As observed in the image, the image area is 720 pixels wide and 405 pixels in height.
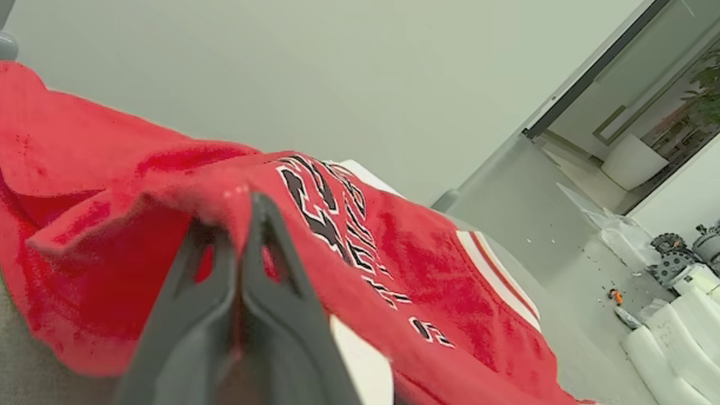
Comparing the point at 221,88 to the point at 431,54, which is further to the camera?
the point at 431,54

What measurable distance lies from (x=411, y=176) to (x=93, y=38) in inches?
27.17

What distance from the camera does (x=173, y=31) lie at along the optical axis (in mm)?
666

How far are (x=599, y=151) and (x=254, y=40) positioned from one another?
509.8 cm

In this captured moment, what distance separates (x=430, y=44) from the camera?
3.025 ft

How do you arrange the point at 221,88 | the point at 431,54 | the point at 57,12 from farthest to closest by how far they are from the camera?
the point at 431,54
the point at 221,88
the point at 57,12

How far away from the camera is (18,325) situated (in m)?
0.18

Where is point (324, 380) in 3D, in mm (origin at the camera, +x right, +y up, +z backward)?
(-4, -21, -70)

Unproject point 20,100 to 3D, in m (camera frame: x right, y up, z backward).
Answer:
(-0.173, 0.053, -0.266)

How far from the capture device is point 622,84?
17.086 ft

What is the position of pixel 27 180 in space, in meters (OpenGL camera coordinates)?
(-0.142, 0.009, -0.224)

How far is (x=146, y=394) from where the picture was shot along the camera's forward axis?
0.202ft

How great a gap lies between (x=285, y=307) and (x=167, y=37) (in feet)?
2.19

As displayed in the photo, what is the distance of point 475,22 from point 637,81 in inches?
186.26

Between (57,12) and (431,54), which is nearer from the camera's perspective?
(57,12)

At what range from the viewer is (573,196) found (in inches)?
164.77

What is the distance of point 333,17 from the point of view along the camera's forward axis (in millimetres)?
783

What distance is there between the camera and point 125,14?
618 mm

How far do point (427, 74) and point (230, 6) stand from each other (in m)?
0.39

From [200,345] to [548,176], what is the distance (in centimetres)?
440.8

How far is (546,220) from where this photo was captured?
10.918 feet

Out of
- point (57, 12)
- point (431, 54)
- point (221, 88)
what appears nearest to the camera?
point (57, 12)
